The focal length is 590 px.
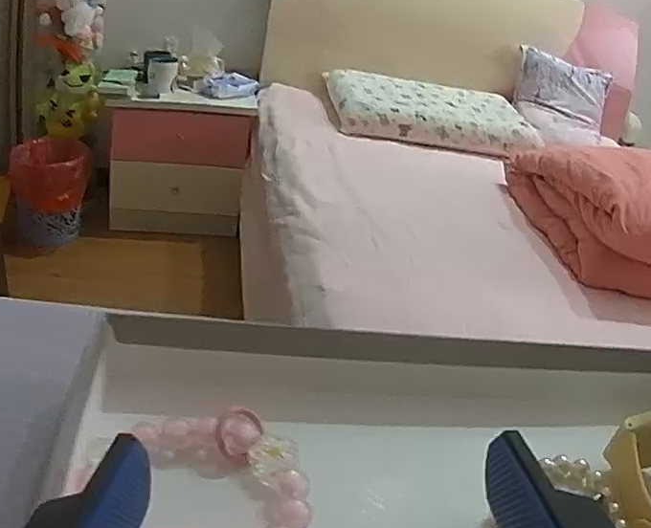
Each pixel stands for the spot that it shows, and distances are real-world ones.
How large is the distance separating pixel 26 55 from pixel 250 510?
6.496 feet

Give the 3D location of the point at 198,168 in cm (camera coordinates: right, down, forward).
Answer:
(-39.2, -29.7, 178.2)

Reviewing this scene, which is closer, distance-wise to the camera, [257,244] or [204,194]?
[257,244]

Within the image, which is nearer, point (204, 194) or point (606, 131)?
point (204, 194)

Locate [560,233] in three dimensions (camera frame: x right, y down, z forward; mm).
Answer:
(527, -72, 1250)

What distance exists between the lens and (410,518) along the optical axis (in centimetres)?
20.8

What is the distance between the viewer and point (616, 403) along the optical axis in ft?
0.929

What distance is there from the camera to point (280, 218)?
1214 millimetres

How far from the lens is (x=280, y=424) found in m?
0.241

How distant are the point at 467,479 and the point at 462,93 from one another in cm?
189.0

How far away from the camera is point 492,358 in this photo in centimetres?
27.1

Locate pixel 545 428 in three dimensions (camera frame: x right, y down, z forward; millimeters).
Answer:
(108, 79, 265)

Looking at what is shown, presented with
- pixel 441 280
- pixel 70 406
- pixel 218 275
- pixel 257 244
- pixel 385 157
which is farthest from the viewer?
pixel 218 275

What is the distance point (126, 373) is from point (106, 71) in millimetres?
1951

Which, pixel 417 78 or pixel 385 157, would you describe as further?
pixel 417 78

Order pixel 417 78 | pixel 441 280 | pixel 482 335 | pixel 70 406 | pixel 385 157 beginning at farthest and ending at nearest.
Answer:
pixel 417 78
pixel 385 157
pixel 441 280
pixel 482 335
pixel 70 406

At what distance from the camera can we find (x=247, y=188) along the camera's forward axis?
5.576 ft

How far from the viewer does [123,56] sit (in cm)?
189.4

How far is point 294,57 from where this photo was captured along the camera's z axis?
192.9cm

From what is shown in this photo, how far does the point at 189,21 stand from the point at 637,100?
6.121 ft

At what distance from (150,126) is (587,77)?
5.178 feet

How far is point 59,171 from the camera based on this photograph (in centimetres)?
159.4

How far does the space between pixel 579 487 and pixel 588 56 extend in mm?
2225
